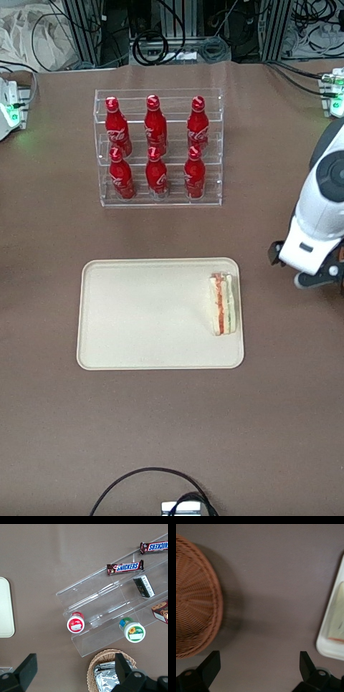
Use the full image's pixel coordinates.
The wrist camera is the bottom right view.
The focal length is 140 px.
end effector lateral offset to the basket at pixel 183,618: 21 centimetres left.
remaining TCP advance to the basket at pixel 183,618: 19 centimetres.
